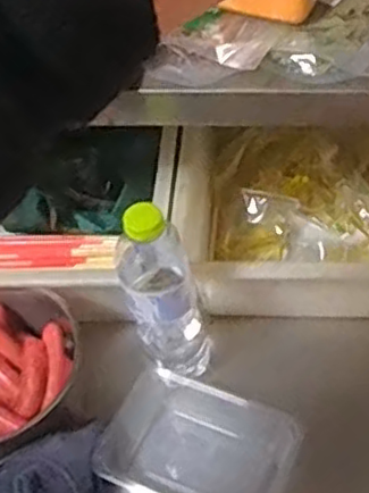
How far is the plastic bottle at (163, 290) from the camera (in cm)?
70.4
